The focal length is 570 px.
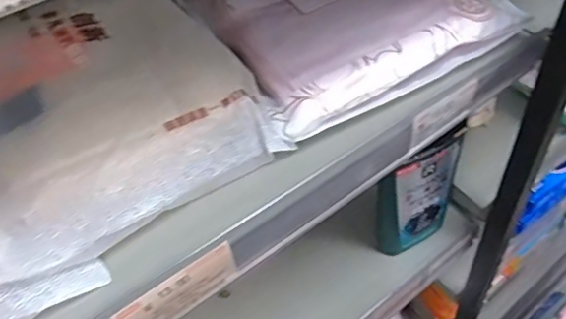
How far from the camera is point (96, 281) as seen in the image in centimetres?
26.8

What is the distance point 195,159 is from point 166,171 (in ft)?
0.046

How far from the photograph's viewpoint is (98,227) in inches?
10.28

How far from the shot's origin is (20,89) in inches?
11.40

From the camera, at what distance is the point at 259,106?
11.73 inches

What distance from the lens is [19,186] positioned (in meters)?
0.263

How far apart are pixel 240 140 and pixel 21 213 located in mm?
98

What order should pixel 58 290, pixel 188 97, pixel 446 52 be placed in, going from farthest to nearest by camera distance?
pixel 446 52 → pixel 188 97 → pixel 58 290

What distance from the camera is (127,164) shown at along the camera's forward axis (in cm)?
26.7

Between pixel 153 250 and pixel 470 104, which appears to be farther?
pixel 470 104

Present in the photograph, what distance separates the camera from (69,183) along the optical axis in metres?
0.264

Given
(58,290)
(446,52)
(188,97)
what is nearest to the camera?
(58,290)

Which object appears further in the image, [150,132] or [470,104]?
[470,104]

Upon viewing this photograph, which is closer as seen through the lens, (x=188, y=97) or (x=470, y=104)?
(x=188, y=97)

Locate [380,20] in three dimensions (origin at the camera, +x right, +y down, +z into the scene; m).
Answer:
(0.060, -0.086, 0.339)

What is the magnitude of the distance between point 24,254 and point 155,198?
0.181 ft

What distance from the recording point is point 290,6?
35.6 centimetres

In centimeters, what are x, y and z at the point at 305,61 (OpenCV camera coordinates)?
(1.4, -5.7, 32.3)

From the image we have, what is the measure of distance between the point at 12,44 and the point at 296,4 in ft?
0.525

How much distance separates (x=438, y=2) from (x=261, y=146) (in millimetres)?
154

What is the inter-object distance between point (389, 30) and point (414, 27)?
0.054 ft

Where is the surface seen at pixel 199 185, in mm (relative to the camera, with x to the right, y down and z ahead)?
(-39, 12, 279)

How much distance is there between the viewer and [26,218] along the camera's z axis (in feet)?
0.834
